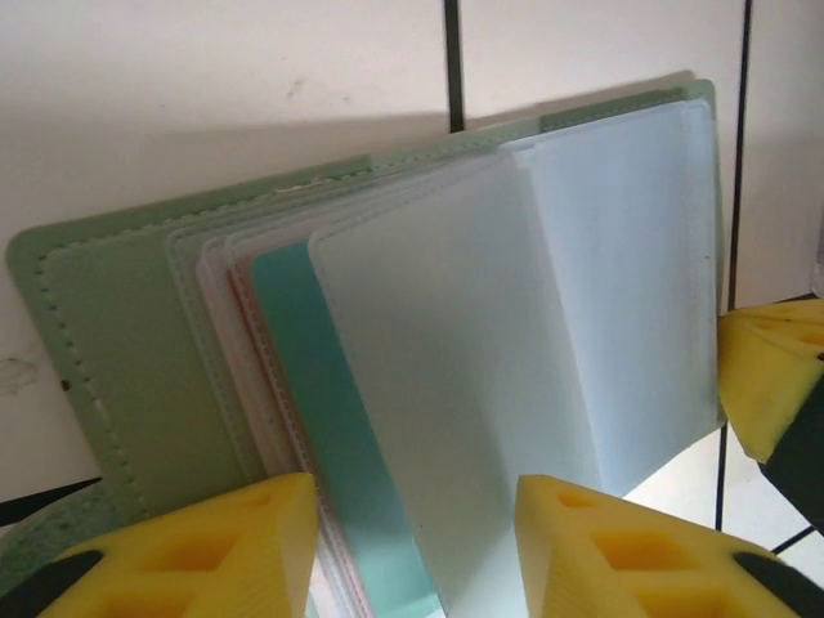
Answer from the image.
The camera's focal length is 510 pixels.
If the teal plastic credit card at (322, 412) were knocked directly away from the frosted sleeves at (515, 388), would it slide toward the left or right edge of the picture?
left

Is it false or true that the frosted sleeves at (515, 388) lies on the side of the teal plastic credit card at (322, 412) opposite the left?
true

